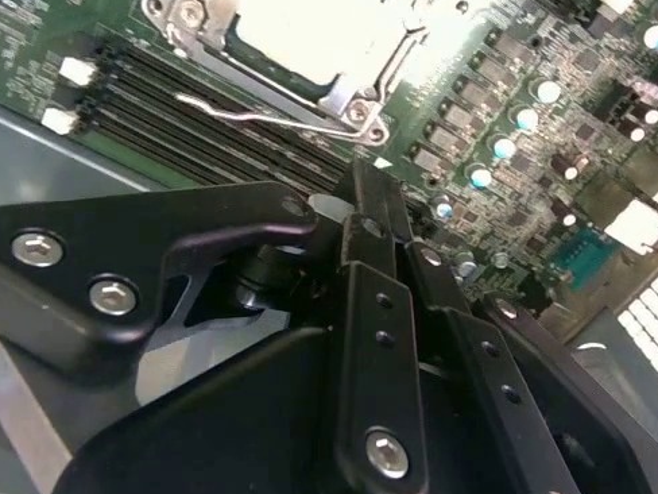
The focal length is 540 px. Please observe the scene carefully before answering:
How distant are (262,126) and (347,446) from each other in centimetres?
16.5

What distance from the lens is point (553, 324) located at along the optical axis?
0.235 m

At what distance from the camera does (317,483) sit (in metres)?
0.064

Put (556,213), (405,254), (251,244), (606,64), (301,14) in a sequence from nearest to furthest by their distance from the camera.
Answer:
(251,244)
(405,254)
(301,14)
(606,64)
(556,213)

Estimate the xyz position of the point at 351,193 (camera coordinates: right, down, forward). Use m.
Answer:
(0.006, -0.015, 0.145)

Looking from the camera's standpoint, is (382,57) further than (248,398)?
Yes

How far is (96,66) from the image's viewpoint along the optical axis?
7.30 inches

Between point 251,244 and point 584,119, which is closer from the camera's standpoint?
point 251,244

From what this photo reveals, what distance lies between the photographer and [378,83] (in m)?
0.198

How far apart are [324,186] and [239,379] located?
156mm

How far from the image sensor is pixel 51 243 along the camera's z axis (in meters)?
0.073

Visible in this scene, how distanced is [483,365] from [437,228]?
0.134m

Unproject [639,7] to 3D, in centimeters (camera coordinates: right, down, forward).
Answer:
(11.5, -8.9, 19.1)

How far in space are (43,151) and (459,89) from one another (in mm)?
162

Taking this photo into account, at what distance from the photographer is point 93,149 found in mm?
213

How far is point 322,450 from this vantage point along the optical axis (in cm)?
6.6

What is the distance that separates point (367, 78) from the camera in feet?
0.645

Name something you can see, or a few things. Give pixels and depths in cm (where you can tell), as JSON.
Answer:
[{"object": "cpu", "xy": [313, 10], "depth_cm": 18.2}, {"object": "thin wire latch lever", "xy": [255, 116]}]
